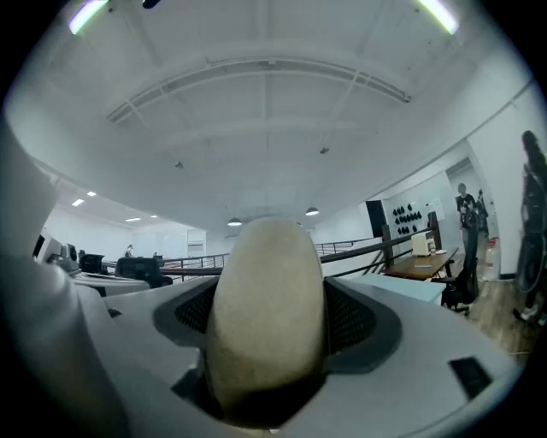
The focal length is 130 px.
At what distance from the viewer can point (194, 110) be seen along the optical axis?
1.751 m

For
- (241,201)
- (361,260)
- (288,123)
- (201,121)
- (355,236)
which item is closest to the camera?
(201,121)

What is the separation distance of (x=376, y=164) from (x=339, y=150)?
1.105 meters

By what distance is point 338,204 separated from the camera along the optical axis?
15.611 feet

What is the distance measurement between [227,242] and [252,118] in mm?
7294

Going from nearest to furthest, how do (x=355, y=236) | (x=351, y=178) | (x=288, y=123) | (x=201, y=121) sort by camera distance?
(x=201, y=121)
(x=288, y=123)
(x=351, y=178)
(x=355, y=236)

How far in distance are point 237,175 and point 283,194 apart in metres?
2.325

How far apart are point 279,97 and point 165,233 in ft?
24.022

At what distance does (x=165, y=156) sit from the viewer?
2488mm

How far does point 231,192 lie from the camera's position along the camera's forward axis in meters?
4.915

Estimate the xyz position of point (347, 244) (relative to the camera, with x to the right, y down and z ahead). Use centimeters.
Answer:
(296.7, 112.7, 483.3)

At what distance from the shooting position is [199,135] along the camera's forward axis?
230.2cm

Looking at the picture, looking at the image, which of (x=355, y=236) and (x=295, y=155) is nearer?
(x=295, y=155)

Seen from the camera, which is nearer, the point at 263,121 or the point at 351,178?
the point at 263,121

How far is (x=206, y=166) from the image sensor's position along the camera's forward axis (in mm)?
3294

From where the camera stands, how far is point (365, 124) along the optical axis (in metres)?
2.285

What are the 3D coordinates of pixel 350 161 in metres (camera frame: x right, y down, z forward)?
(2.376, -1.741, 3.531)

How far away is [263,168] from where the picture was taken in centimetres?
388.0

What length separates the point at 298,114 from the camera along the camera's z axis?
2.198 metres

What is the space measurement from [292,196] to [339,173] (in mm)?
2293

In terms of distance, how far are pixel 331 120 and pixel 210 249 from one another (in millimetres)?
6915

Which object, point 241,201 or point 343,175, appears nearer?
point 343,175

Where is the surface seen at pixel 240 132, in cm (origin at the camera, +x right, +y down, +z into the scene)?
(-75.1, -184.6, 247.5)
